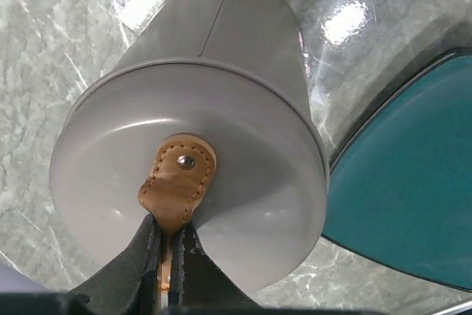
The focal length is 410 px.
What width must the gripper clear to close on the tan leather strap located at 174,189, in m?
0.018 metres
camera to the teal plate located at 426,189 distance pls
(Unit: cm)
29.9 centimetres
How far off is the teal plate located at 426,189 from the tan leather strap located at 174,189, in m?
0.249 metres
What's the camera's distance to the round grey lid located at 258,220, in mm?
142 millimetres
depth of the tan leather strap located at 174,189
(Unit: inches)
5.0 inches
